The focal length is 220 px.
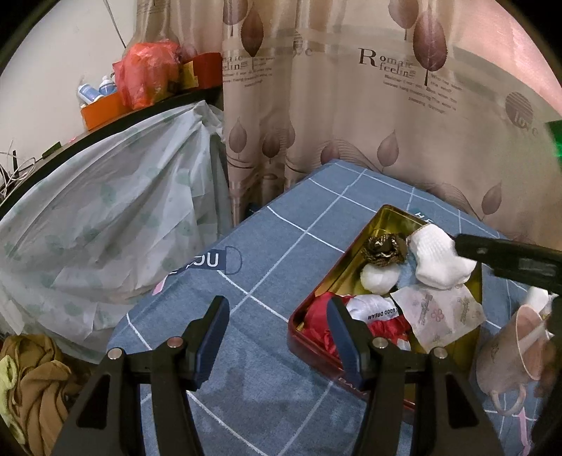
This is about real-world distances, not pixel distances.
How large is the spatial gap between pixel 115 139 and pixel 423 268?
0.66m

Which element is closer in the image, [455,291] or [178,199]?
[455,291]

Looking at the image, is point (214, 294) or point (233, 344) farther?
point (214, 294)

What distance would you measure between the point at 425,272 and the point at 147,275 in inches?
27.01

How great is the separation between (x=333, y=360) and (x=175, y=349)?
0.12 m

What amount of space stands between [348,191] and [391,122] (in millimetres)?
200

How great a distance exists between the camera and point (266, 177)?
687 mm

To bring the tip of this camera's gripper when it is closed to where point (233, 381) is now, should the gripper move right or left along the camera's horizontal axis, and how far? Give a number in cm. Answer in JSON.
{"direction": "left", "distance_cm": 4.0}

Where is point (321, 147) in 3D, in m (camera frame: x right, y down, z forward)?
(0.117, -0.249, 0.522)

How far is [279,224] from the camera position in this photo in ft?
1.03

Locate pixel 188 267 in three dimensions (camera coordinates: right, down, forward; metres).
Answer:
(-0.109, 0.032, 0.249)

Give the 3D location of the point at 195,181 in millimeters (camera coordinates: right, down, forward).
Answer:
(-244, -180, 595)

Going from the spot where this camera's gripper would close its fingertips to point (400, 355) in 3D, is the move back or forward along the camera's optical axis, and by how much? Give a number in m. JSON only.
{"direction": "back", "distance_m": 0.067}

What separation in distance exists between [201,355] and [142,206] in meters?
0.60

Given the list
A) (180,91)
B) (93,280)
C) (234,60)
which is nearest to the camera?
(234,60)

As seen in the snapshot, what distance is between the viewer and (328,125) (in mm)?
468

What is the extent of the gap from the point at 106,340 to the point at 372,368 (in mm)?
796

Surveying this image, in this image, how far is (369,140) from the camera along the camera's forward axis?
0.43 m

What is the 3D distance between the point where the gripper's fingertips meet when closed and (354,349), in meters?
0.07

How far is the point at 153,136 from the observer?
1.555 feet

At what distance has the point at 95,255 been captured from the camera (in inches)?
17.78

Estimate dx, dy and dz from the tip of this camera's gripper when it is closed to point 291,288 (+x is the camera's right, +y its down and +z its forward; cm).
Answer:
(1.6, 1.9, 11.3)

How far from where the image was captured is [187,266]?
251 millimetres

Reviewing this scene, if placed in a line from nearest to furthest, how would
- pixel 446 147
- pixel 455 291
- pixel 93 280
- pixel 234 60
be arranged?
1. pixel 455 291
2. pixel 446 147
3. pixel 234 60
4. pixel 93 280

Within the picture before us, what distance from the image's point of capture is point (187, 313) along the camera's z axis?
0.700ft

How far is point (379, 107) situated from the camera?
1.190 feet

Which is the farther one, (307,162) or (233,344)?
(307,162)
